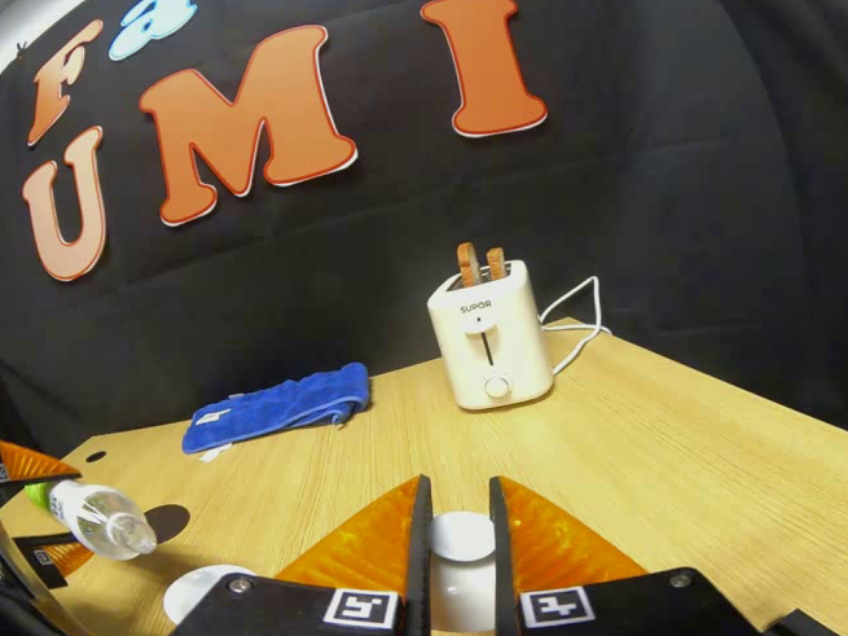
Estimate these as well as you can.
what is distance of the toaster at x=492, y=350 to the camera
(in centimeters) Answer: 43.3
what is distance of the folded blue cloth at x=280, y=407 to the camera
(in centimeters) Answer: 57.0
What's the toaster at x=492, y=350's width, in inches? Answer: 4.4
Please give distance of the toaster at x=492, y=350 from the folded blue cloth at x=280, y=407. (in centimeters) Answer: 35.3
